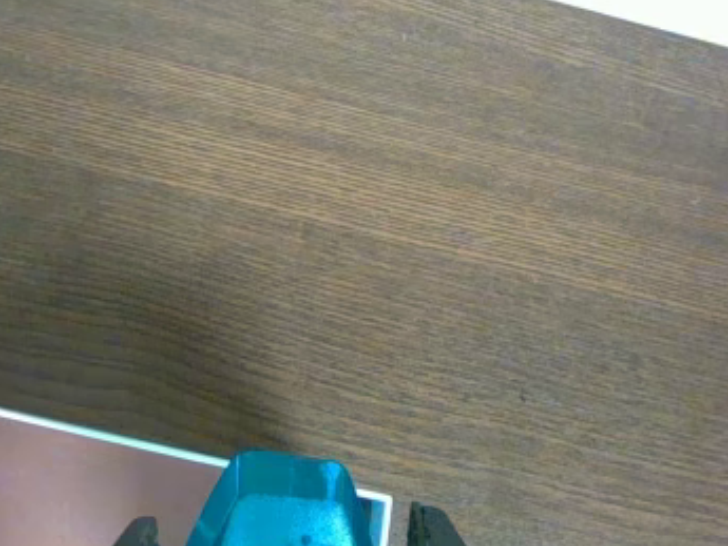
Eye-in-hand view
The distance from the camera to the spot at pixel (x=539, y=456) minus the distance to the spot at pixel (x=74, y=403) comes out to 4.5 centimeters.
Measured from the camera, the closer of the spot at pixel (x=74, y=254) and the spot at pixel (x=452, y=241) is the spot at pixel (x=74, y=254).
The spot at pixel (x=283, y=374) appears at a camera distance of 27.8 centimeters.
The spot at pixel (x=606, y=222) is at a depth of 33.9 centimeters.
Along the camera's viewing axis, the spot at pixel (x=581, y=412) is 30.8 centimeters out.
